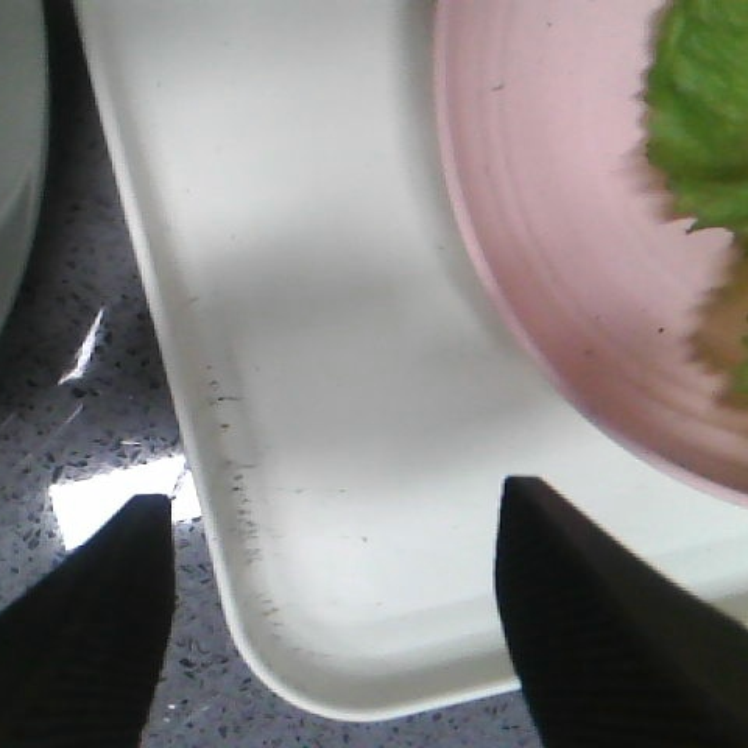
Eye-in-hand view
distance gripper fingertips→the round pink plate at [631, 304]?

10.9 centimeters.

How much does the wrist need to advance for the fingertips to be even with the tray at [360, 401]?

6.8 centimeters.

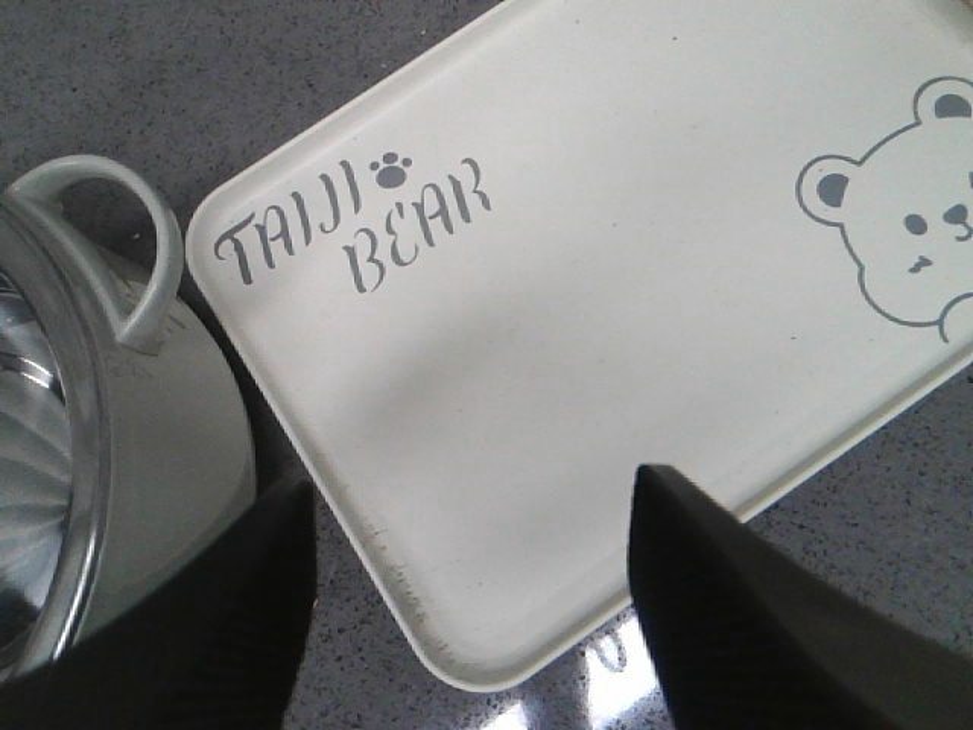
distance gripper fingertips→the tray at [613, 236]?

25.9 centimeters.

